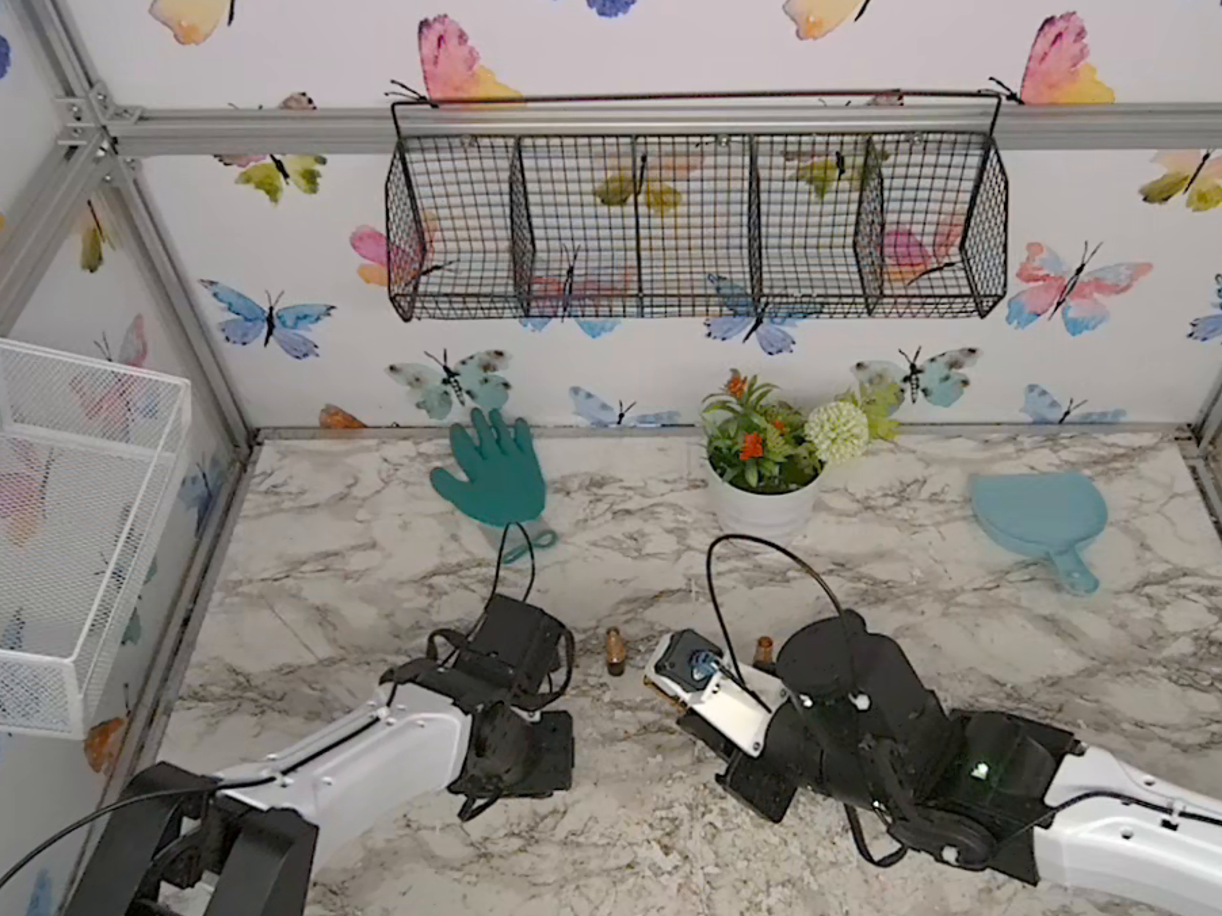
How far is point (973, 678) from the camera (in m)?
1.021
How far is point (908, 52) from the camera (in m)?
0.931
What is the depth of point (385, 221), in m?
0.897
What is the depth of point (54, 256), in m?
0.862
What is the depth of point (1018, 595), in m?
1.086
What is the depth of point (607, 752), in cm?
96.7
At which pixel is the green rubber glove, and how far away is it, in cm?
(500, 485), 118.9 cm
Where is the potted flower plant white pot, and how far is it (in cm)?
(767, 457), 100.6 cm
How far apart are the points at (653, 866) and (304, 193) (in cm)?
74.0
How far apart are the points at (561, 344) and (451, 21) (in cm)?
36.7
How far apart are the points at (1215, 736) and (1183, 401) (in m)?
0.438
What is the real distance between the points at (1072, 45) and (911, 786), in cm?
71.3
